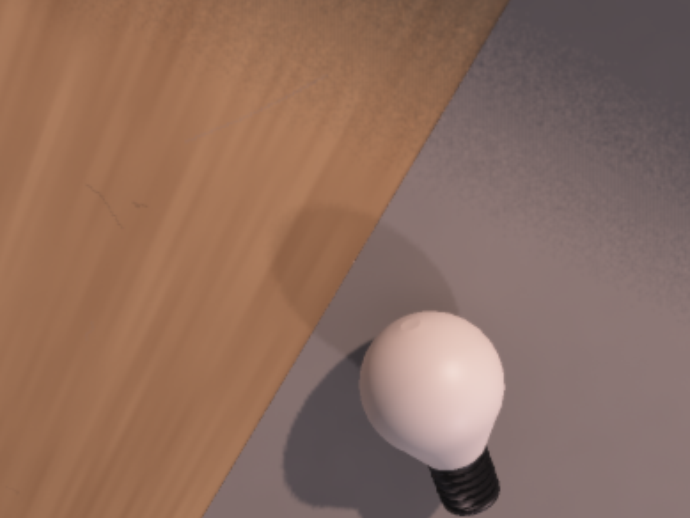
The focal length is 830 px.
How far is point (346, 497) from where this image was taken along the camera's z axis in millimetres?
204

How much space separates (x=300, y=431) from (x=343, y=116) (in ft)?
0.253

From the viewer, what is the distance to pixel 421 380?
15.7cm

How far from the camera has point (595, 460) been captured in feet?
0.647

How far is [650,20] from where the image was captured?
6.02 inches

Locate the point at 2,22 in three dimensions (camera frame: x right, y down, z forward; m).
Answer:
(-0.063, -0.044, 0.158)

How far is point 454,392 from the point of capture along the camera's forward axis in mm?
157

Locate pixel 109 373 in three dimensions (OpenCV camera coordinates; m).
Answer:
(-0.054, 0.026, 0.191)

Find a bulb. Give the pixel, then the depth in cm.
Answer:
[439, 401], 15.6 cm

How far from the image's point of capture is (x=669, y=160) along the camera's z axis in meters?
0.164

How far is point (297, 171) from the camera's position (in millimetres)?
169

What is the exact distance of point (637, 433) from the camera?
0.635ft
